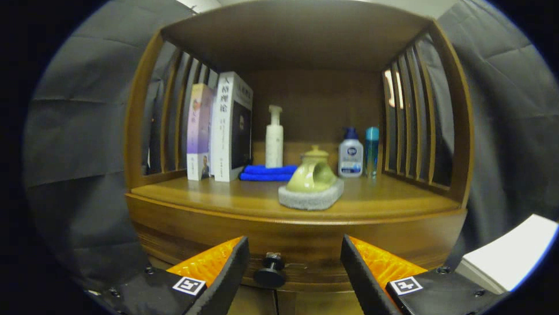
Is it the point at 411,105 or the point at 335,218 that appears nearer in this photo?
the point at 335,218

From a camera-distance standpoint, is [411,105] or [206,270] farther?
[411,105]

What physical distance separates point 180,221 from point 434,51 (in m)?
0.53

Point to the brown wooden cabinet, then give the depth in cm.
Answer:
(448, 123), 22.0 cm

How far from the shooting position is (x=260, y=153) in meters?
0.56

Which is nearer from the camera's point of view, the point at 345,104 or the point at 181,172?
the point at 181,172

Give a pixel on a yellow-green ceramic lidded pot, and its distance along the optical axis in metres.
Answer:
[313,172], 0.243 metres

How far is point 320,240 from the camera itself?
0.18 meters

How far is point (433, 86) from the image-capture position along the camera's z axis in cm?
24.3

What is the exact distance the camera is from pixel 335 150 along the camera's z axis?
0.53m

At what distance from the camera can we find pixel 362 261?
0.09 m

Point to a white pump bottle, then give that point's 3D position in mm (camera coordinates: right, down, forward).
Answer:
(274, 138), at (-12, -54, 457)

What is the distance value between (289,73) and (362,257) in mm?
592

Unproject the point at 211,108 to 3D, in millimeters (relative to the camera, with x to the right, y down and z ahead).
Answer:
(-161, -131, 412)

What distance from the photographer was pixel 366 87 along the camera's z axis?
505mm

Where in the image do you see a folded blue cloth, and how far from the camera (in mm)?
(265, 171), 404 mm

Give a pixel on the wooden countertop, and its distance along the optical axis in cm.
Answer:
(387, 198), 24.5 cm

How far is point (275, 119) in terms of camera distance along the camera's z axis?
47.2 centimetres

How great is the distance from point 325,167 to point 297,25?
33.8 centimetres

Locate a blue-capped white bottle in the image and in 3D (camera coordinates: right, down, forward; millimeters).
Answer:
[351, 153], at (172, -12, 433)

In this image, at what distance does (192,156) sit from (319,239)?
31.7 centimetres

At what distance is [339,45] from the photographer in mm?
370

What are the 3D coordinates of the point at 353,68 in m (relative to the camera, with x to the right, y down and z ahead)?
(0.220, -0.321, 0.495)
